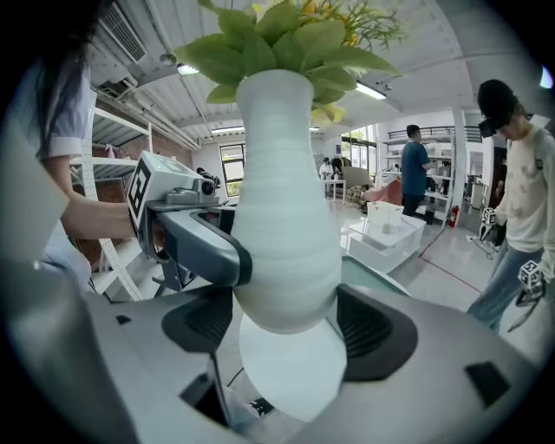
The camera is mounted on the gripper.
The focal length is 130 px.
the surface at (365, 192) to the surface at (275, 199) depth separation: 296.5 cm.
Distance (the surface at (284, 265), the surface at (365, 192)): 373.3 cm.
the surface at (284, 265) camera distance: 6.0 cm.
the surface at (270, 231) depth estimate: 6.2 cm.
the surface at (342, 266) depth from viewpoint: 46.5 cm.
depth of the surface at (284, 210): 6.1 cm.
